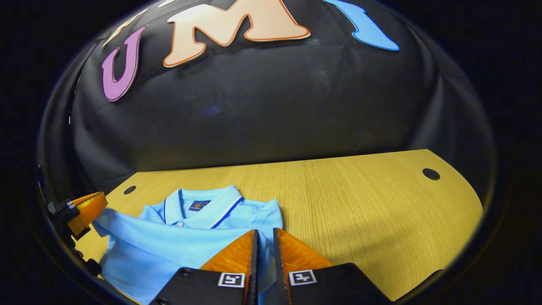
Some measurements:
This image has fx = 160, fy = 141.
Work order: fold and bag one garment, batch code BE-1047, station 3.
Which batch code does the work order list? BE-1047
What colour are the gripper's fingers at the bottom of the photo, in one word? Orange
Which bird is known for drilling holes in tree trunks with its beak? The woodpecker
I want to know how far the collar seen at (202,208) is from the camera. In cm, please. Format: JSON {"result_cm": 23.4}
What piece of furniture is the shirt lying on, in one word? Table
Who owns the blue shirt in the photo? The photo doesn't show who owns the shirt, so I can't tell.
